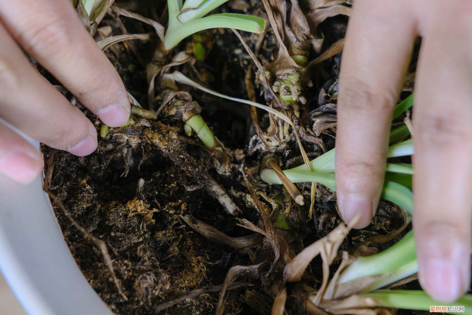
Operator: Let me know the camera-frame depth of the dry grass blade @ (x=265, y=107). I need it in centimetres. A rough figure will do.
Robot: 17
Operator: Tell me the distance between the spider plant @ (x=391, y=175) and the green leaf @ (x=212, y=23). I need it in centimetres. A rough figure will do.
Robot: 9
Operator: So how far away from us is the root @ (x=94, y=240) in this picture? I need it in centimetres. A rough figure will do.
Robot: 14
